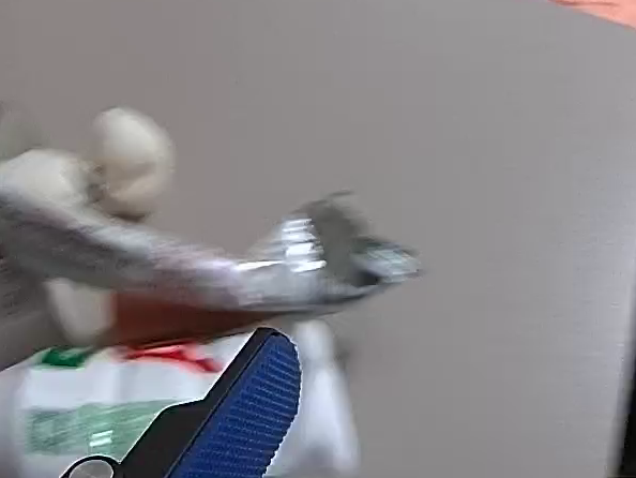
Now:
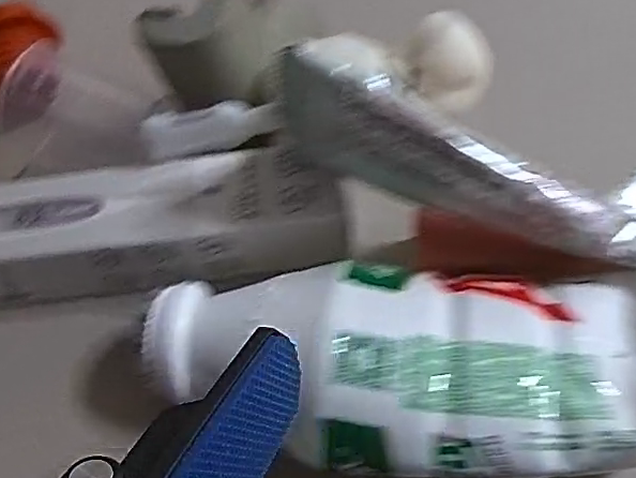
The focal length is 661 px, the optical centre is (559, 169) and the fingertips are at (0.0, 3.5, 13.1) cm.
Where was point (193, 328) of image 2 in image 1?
out of view
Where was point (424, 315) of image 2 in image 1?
[97, 385]
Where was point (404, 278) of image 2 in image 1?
[87, 355]
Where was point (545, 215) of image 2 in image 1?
[175, 280]
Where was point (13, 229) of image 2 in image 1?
out of view
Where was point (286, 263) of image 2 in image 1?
[12, 357]
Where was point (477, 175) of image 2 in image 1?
[107, 255]
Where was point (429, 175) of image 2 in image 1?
[78, 262]
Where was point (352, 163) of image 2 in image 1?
[34, 264]
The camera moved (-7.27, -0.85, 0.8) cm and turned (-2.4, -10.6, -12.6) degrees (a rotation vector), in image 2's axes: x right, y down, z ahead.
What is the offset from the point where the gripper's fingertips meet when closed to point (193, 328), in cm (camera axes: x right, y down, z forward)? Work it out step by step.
Same point in image 1: out of view, so can't triangulate
Depth ≈ 13.8 cm
Right of the camera ≈ -8.8 cm
Down from the camera ≈ 3.8 cm
Offset = (right, down, depth) − fingertips = (-8.8, 3.8, 13.8) − (0.0, 3.5, 13.1) = (-8.8, 0.3, 0.7) cm
Would closing now pinch that exact spot? no
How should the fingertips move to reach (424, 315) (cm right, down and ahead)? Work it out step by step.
Same point in image 1: (97, 385)
Lens distortion: too large to triangulate
Depth ≈ 15.1 cm
Right of the camera ≈ -3.2 cm
Down from the camera ≈ 3.5 cm
Offset = (right, down, depth) − fingertips = (-3.2, 3.5, 15.1) − (0.0, 3.5, 13.1) = (-3.2, 0.0, 2.0) cm
Would closing now pinch that exact spot? no
